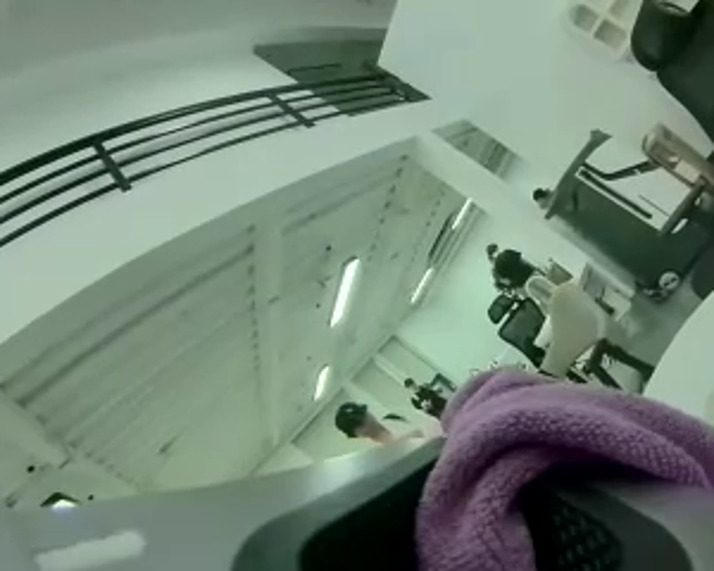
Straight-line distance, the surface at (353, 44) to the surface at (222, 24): 1.90 metres.
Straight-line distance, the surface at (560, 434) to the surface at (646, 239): 2.62 metres.
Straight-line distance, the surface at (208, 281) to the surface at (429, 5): 3.42 metres.
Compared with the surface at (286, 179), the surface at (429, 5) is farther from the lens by 0.85 metres.
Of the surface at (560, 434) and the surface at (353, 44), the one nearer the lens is the surface at (560, 434).
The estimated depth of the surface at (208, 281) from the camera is 2.67 metres.
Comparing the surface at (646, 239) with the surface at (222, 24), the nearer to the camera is the surface at (646, 239).
